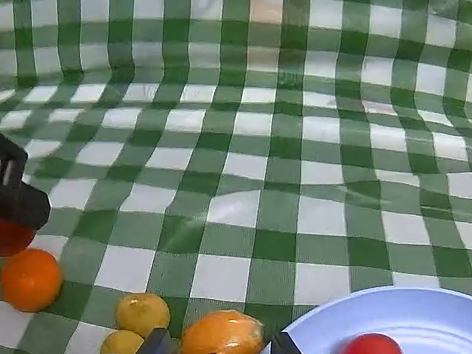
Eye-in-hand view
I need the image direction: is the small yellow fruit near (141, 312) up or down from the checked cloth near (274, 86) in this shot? down
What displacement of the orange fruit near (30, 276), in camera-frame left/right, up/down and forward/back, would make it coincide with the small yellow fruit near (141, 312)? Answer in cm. right: 6.6 centimetres, then down: 1.6 centimetres, then back: 0.9 centimetres
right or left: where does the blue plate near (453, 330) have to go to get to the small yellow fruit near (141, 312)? left
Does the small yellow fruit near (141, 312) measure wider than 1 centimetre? yep
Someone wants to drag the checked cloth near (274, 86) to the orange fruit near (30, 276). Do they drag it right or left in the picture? left
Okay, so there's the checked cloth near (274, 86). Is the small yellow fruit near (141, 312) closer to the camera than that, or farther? closer
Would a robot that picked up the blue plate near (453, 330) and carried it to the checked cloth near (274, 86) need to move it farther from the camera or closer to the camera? farther
